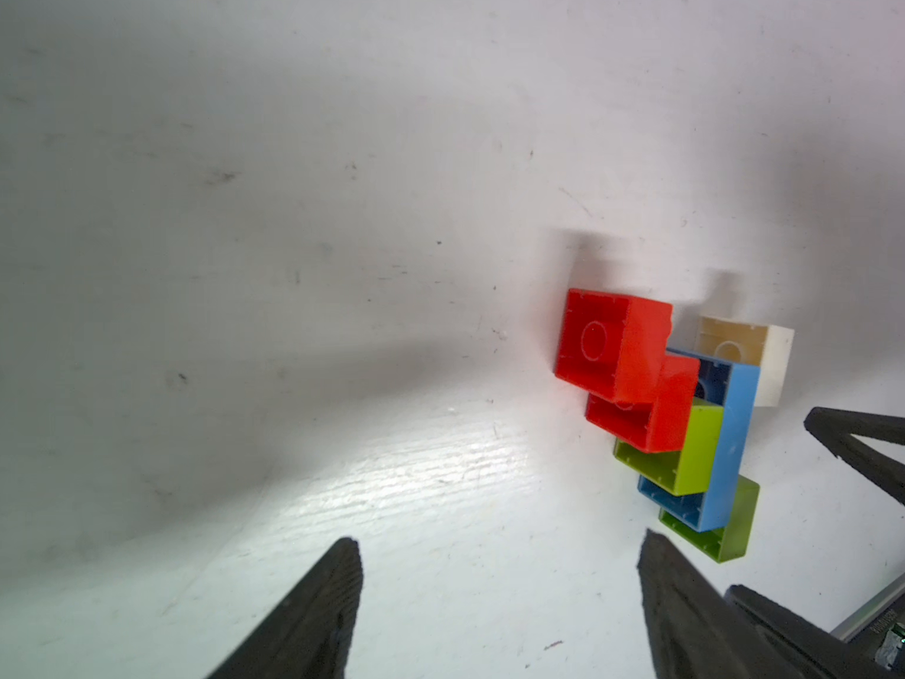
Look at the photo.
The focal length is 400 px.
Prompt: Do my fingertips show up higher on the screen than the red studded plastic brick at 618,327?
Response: Nope.

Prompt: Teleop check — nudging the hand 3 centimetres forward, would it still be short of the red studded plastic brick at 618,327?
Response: yep

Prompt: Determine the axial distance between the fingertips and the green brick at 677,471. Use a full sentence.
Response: The along-axis distance from the fingertips to the green brick at 677,471 works out to 4.5 centimetres.

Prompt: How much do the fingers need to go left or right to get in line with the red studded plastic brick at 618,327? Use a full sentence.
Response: Measured sideways from the fingers, the position of the red studded plastic brick at 618,327 is 3.6 centimetres to the right.

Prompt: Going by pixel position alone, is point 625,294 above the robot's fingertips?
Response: Yep.

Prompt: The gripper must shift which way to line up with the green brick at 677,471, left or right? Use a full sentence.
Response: Relative to my fingers, the green brick at 677,471 is on my right.

